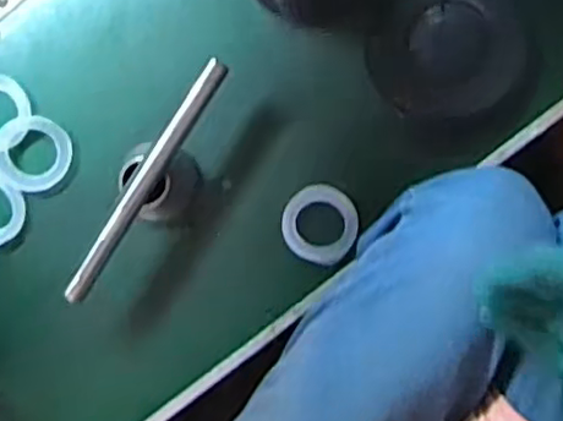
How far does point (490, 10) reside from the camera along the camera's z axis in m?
0.564

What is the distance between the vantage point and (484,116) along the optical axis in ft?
1.910

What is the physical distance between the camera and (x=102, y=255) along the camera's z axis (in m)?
0.550

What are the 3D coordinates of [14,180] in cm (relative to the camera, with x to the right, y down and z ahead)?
(-21.4, -2.4, 60.9)

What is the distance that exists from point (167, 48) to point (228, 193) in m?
0.126

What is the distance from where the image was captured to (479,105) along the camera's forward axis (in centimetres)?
58.0

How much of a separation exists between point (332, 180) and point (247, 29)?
13.5 centimetres

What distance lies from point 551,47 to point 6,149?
0.428 m

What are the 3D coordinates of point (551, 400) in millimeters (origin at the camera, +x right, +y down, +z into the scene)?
(168, 119, 474)

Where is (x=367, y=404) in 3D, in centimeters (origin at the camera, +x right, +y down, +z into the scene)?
(5.6, 12.6, 49.6)

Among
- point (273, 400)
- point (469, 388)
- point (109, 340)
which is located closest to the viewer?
point (469, 388)

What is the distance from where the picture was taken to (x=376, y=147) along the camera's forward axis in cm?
58.7

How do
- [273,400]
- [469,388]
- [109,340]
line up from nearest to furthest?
[469,388]
[273,400]
[109,340]

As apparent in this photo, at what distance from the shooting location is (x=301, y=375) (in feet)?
1.761

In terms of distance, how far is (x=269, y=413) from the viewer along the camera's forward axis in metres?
0.557

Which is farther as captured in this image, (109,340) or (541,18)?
(109,340)

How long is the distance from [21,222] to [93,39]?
0.519 ft

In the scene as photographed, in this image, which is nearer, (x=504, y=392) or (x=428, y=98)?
(x=504, y=392)

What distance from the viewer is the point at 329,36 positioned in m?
0.580

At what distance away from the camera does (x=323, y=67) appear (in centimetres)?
58.6

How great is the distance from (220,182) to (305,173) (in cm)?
6.8

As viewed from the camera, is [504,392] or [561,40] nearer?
[504,392]

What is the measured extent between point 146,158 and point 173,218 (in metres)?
0.071
